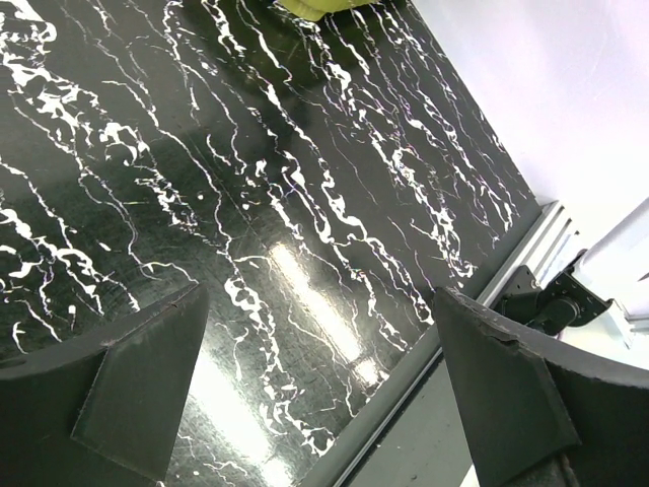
Estimate the camera's range to point (253, 128). In inches, please.
18.1 inches

Estimate the camera's range to point (30, 332). In inches, please.
12.2 inches

Estimate the camera's range to point (297, 165). In inches, please.
18.8 inches

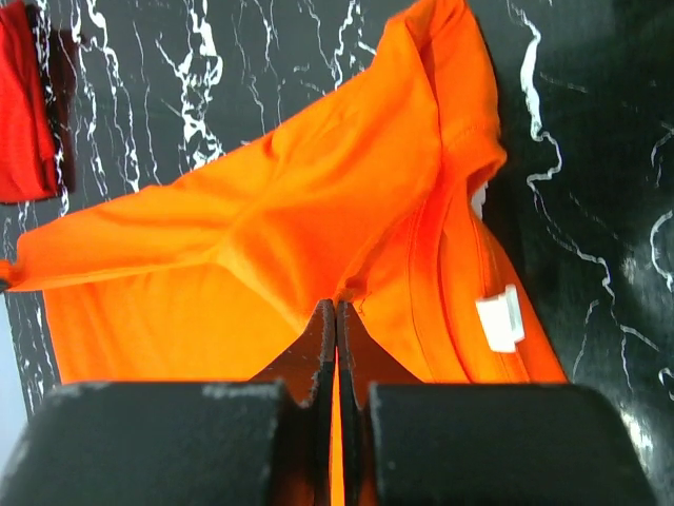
Estimate the camera's range to point (81, 454). In inches, please.
1.2 inches

Estimate the camera's range to point (38, 367). In inches, please.
23.1 inches

Estimate the camera's range to point (578, 212). In inches, please.
7.9 inches

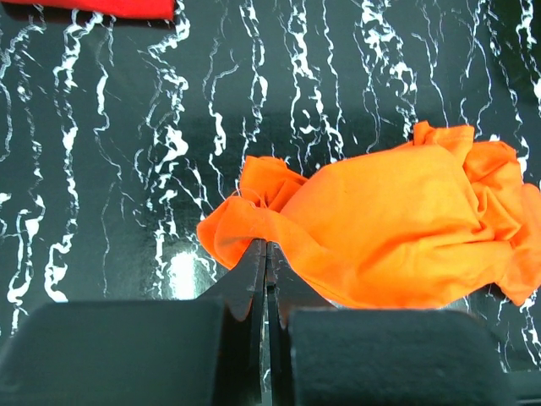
Estimate the camera's range to point (399, 256). In inches, please.
12.4 inches

Estimate the camera's range to point (44, 270). In inches, please.
14.5 inches

Estimate the camera's range to point (328, 134). In inches, please.
16.1 inches

